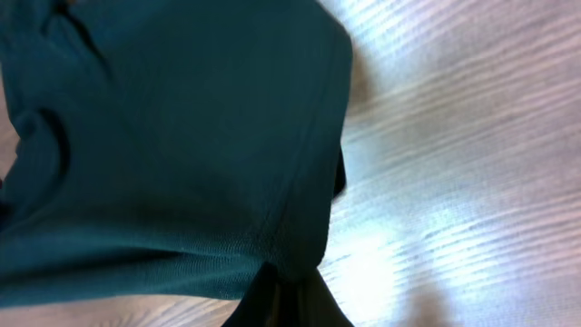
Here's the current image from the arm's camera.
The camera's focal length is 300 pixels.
(1) Depth of the surface at 349,141 from the viewer? (Unit: m)
Solution: It's 0.333 meters away.
(2) The surface at 337,291 — depth? (Unit: m)
Solution: It's 0.394 meters away.
(3) For this photo, is the surface at 351,253 or the surface at 388,116 closer to the camera?
Solution: The surface at 388,116.
